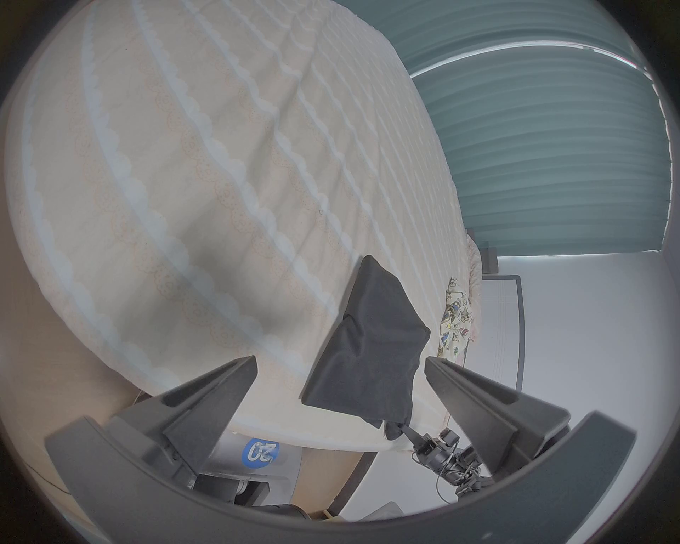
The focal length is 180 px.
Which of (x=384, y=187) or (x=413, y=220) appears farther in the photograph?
(x=413, y=220)

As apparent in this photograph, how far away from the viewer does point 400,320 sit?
27.6 cm

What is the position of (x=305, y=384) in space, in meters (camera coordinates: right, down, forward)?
(-0.037, 0.121, 0.178)

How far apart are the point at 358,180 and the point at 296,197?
126 mm

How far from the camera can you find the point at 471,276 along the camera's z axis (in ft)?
3.662

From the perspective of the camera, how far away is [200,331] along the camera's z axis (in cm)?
11.3

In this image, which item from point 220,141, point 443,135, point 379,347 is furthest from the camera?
point 443,135

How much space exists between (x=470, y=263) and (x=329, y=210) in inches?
54.00

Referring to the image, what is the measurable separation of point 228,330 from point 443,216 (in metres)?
0.805

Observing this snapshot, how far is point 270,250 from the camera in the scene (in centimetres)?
15.8

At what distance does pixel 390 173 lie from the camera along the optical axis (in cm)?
34.1

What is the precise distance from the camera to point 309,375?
18.2 cm

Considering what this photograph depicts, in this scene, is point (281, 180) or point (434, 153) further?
point (434, 153)

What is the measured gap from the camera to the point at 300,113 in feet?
0.589

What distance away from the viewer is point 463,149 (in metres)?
1.088

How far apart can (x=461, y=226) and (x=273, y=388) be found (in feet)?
4.400

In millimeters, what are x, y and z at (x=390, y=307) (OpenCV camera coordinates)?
(73, 50, 256)

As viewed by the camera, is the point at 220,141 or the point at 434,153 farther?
the point at 434,153

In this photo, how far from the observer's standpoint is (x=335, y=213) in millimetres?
220

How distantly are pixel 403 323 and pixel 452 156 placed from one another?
61.59 inches

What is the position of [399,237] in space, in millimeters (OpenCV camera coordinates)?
(119, -70, 353)

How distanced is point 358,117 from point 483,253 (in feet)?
6.320

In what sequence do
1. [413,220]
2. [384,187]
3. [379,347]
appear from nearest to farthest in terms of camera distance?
[379,347]
[384,187]
[413,220]
